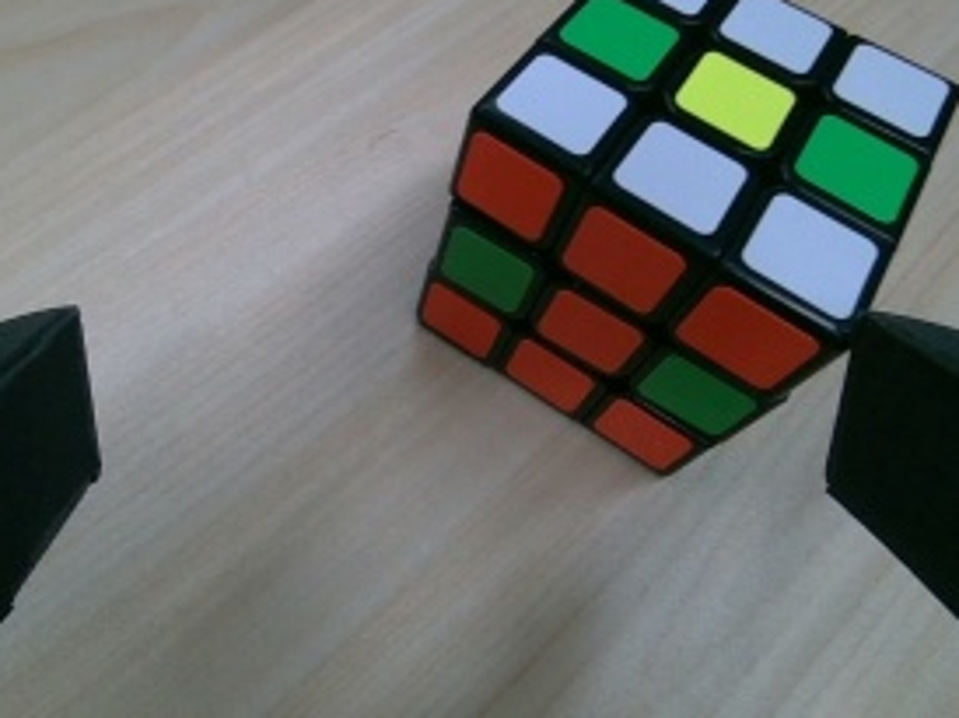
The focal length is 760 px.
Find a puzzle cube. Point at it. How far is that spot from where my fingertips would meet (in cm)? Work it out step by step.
Where the fingertips would meet: at (461, 341), depth ≈ 11.2 cm
Puzzle cube: at (705, 138), depth ≈ 9.9 cm
Ahead = object depth - fingertip depth = 9.9 - 11.2 = -1.3 cm
Right of the fingertips ≈ 3.1 cm
Down from the fingertips ≈ -2.7 cm
Distance = sqrt(ahead^2 + right^2 + down^2) = sqrt((-1.3)^2 + 3.1^2 + (-2.7)^2) = 4.3 cm
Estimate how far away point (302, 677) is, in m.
0.12
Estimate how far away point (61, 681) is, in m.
0.11
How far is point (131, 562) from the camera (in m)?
0.12
